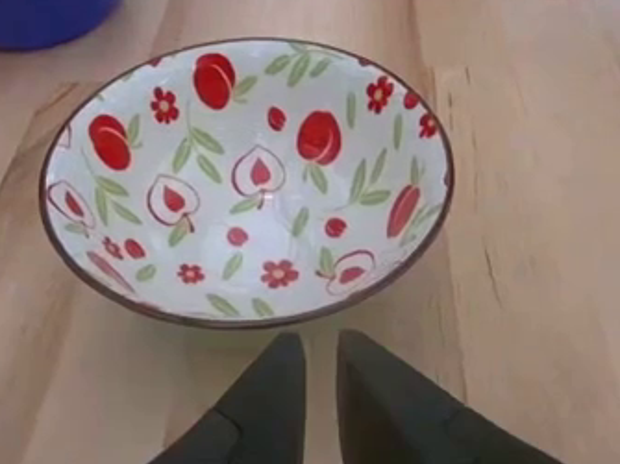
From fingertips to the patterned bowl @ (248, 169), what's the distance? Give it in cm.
roughly 13.1 cm
